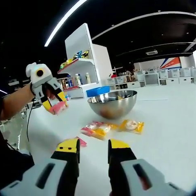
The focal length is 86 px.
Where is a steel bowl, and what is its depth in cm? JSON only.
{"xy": [112, 103], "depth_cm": 25.0}
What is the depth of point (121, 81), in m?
2.628
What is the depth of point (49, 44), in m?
2.198
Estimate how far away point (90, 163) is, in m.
0.139
